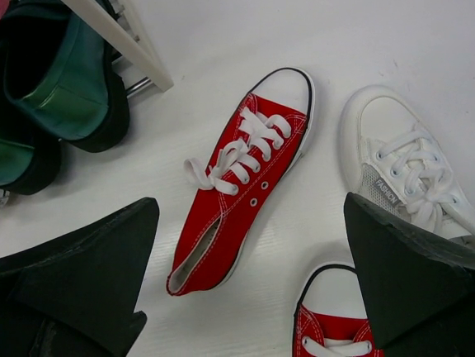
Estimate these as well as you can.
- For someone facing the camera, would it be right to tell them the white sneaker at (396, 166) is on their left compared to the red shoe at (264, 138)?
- yes
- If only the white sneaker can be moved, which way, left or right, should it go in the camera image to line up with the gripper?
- left
